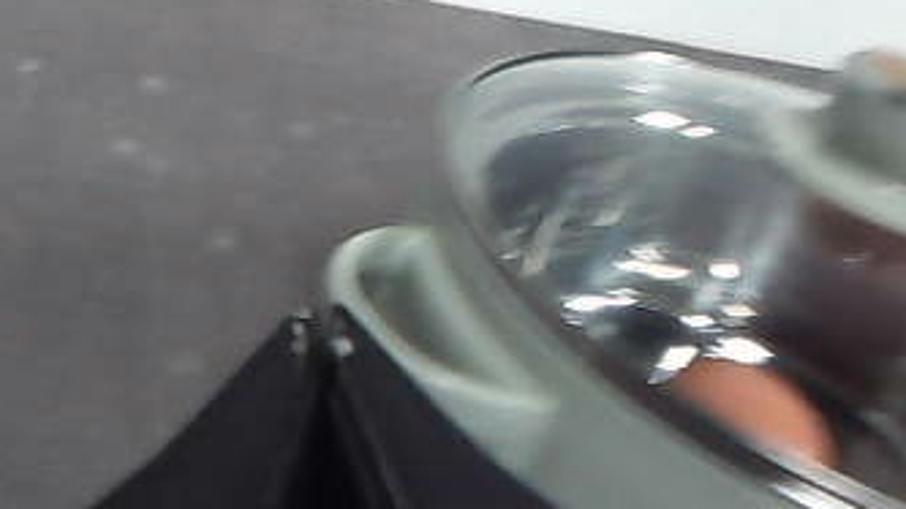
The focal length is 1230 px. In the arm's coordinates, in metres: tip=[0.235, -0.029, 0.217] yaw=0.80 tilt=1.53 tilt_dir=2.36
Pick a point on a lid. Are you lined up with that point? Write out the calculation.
Lid: pixel (711, 257)
Where the gripper would land if lowered vertically: below the picture
Error right in the picture: about 0.177 m
Error up in the picture: about 0.278 m
Picture right, in the arm's axes = (cos(yaw), sin(yaw)) = (cos(0.80), sin(0.80)) = (0.697, 0.717)
Picture up, in the arm's axes = (-sin(yaw), cos(yaw)) = (-0.717, 0.697)
Move = error right * picture right + error up * picture up = 0.177 * (0.697, 0.717) + 0.278 * (-0.717, 0.697) = (-0.076, 0.321) m
Goal = tip + move = (0.235, -0.029) + (-0.076, 0.321) = (0.159, 0.292) m
Length of the move = sqrt((-0.076)^2 + 0.321^2) = 0.330 m
Lined up (within 0.02 m)? 0.330 >= 0.02, so no
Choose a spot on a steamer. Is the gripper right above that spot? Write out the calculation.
Steamer: pixel (629, 494)
Where the gripper would land if lowered vertically: below the picture
Error right in the picture: about 0.095 m
Error up in the picture: about 0.105 m
Picture right, in the arm's axes = (cos(yaw), sin(yaw)) = (cos(0.80), sin(0.80)) = (0.697, 0.717)
Picture up, in the arm's axes = (-sin(yaw), cos(yaw)) = (-0.717, 0.697)
Move = error right * picture right + error up * picture up = 0.095 * (0.697, 0.717) + 0.105 * (-0.717, 0.697) = (-0.009, 0.141) m
Goal = tip + move = (0.235, -0.029) + (-0.009, 0.141) = (0.226, 0.112) m
Length of the move = sqrt((-0.009)^2 + 0.141^2) = 0.141 m
Lined up (within 0.02 m)? 0.141 >= 0.02, so no
